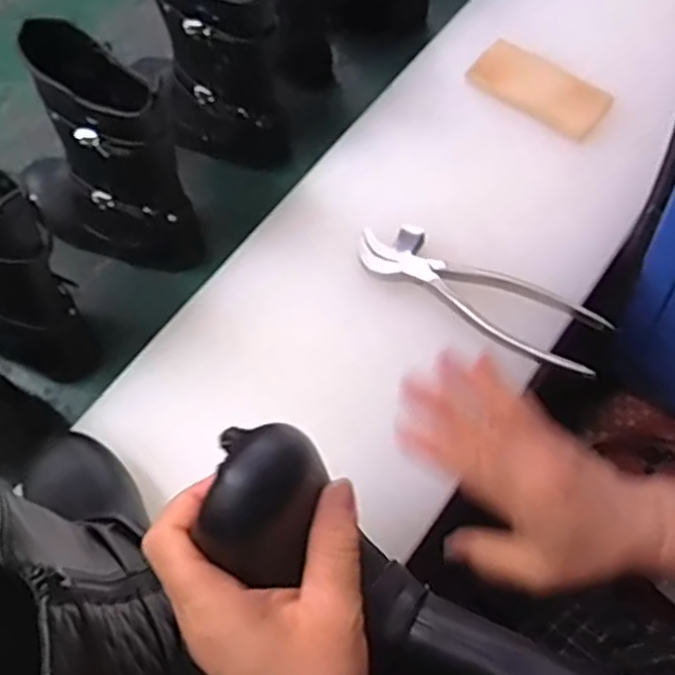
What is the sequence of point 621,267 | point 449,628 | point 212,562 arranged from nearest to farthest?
point 212,562 < point 449,628 < point 621,267

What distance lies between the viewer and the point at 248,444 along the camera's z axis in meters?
0.29

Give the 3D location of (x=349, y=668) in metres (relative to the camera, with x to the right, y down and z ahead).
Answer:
(0.005, 0.133, 0.285)

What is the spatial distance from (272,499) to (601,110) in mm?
461

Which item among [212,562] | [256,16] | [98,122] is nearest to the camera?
[212,562]

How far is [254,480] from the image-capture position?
28.0 cm

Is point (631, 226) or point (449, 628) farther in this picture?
point (631, 226)

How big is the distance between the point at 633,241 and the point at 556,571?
0.29 m

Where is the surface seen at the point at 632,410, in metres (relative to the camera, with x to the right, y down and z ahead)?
(0.307, 0.076, 0.738)

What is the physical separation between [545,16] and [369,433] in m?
0.55

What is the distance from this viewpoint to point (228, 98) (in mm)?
609

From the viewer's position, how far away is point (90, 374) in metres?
0.57

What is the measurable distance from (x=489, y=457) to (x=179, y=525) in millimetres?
178

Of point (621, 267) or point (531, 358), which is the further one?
point (621, 267)

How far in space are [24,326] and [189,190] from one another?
22.9cm

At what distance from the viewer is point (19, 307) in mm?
503

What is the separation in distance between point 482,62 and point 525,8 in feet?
0.88

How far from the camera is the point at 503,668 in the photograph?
0.997ft

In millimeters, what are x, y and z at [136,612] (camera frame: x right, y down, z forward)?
(-96, 131, 339)

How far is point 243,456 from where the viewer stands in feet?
0.92

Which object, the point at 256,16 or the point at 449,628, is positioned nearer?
the point at 449,628

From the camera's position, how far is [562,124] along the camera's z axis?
58.8cm

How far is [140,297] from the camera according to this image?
2.032 feet
